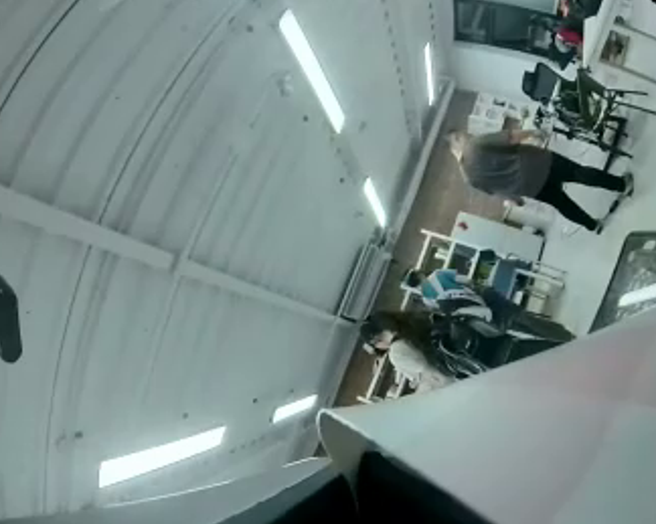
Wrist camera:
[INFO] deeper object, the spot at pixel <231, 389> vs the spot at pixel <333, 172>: spot at pixel <333, 172>
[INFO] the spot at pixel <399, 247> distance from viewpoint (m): 5.25
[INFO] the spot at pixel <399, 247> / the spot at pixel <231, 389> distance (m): 3.55
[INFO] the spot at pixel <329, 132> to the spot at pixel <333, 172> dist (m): 0.50
